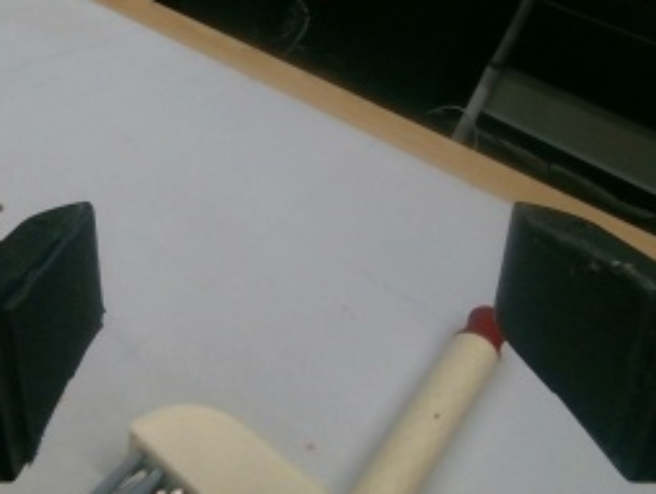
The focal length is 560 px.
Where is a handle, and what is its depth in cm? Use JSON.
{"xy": [393, 477], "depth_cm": 22.0}
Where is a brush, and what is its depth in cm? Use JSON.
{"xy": [205, 477], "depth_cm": 19.4}
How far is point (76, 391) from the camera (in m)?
0.224
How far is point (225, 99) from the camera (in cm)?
44.1
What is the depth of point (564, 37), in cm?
142.0
